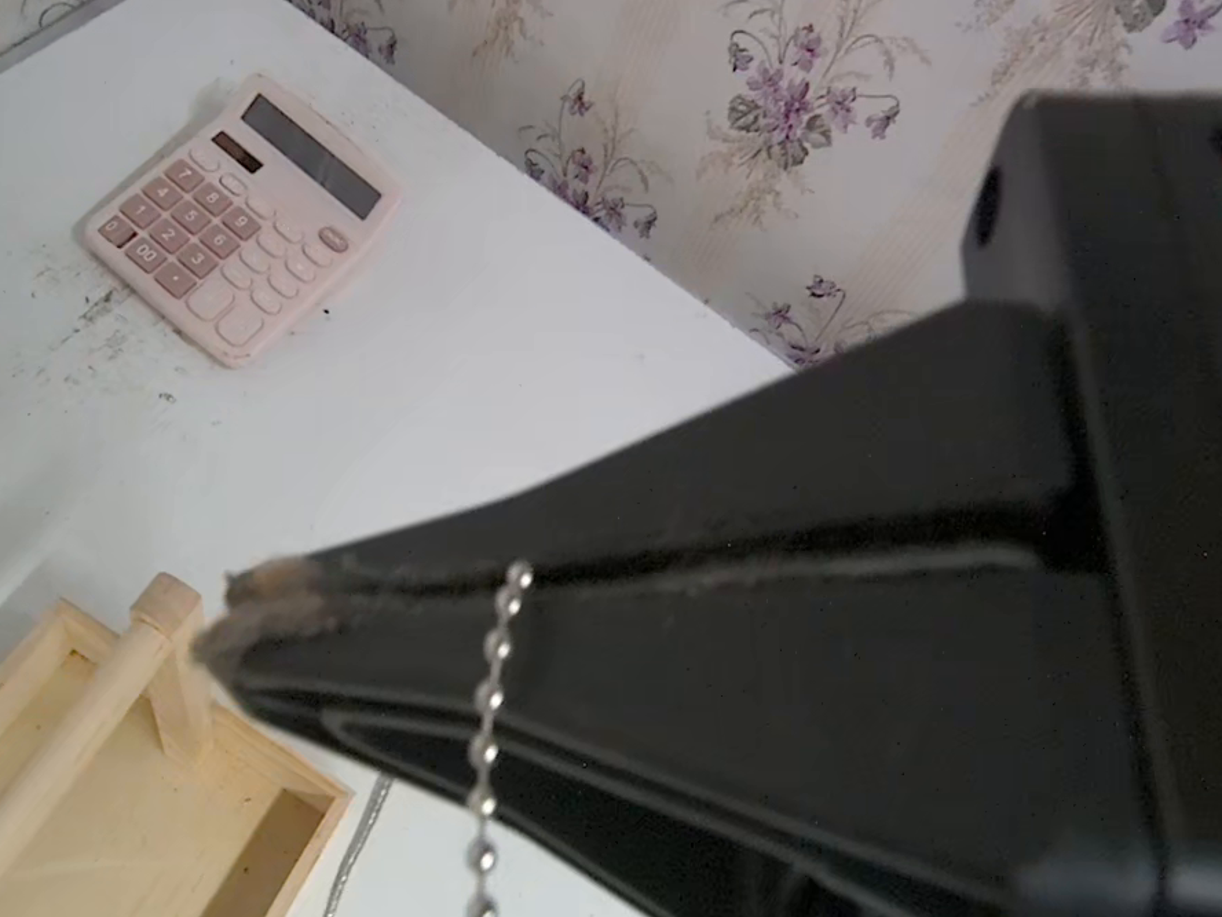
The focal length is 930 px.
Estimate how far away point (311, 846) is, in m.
0.384
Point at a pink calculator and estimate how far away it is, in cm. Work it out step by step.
Location: (237, 232)
Edges: (155, 308), (336, 127)
Size in the image = sqrt((336 - 155)**2 + (308 - 127)**2) = 256 px
True size ~ 15.1 cm
Depth = focal length * true size / size in the image = 930 * 15.1 / 256 = 54.9 cm
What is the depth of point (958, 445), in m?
0.073
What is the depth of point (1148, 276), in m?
0.077
